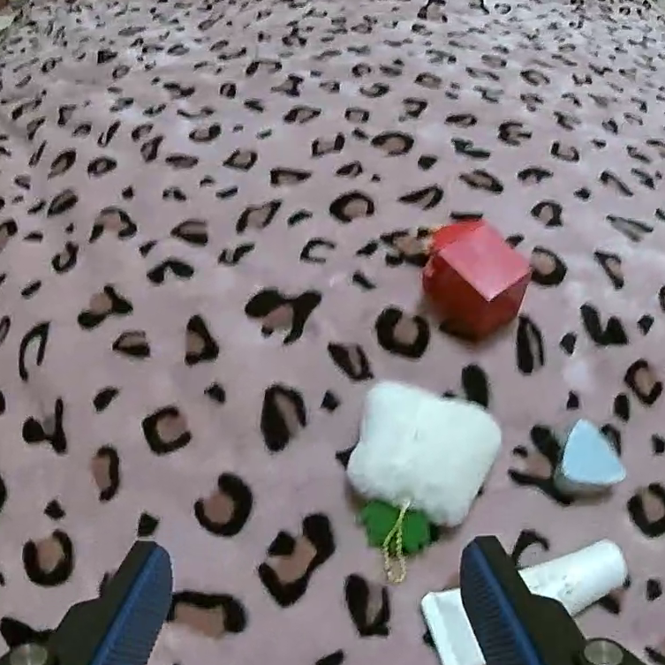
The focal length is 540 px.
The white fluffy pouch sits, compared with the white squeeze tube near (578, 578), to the left in the photo.
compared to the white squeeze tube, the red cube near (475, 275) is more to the left in this shot.
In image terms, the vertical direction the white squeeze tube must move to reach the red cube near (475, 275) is up.
